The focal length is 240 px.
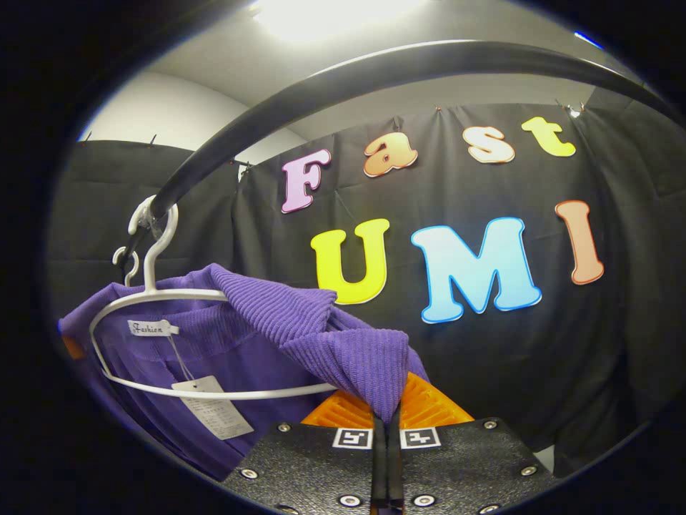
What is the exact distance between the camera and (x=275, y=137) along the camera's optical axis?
76.41 inches

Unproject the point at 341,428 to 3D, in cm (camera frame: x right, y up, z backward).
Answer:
(-0.5, -7.6, -6.7)

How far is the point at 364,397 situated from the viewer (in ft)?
0.298

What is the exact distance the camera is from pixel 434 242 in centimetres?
65.4

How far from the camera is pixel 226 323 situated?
6.45 inches

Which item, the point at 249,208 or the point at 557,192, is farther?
the point at 249,208

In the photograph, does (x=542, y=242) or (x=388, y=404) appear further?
(x=542, y=242)

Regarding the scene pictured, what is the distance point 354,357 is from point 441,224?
67.7cm

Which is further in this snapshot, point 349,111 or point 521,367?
point 349,111

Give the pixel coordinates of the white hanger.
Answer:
(156,292)

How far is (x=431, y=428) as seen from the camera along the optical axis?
0.059 metres

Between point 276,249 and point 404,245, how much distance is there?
1.869ft

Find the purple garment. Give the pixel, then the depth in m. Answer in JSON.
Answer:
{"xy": [269, 322], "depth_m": 0.131}

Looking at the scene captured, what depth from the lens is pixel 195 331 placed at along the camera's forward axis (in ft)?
0.511

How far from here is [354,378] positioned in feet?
0.316

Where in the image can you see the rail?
[356, 79]

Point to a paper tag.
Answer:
[214,411]

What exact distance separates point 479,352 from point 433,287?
0.876ft

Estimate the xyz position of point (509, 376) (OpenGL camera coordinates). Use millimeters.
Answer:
(479, -415, -466)

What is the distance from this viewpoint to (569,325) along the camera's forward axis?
16.14 inches

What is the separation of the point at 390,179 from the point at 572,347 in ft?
3.139
